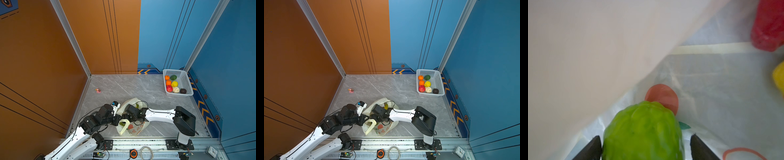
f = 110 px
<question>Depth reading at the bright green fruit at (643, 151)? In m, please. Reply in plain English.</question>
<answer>The scene depth at the bright green fruit at (643, 151) is 0.073 meters.</answer>
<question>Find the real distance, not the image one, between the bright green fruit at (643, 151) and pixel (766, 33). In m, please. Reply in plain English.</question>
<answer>Straight-line distance, the bright green fruit at (643, 151) to pixel (766, 33): 0.109 meters.</answer>
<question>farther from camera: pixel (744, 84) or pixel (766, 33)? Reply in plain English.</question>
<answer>Of the pair pixel (744, 84) and pixel (766, 33), the one farther out is pixel (744, 84).</answer>
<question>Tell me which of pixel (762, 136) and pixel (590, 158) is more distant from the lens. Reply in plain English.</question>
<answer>Of pixel (762, 136) and pixel (590, 158), the more remote from the camera is pixel (762, 136).</answer>
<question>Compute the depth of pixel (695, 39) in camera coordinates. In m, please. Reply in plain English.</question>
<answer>The z-distance from the camera to pixel (695, 39) is 0.116 meters.</answer>
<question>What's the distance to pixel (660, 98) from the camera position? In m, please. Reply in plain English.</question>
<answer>Pixel (660, 98) lies at roughly 0.136 meters from the camera.</answer>
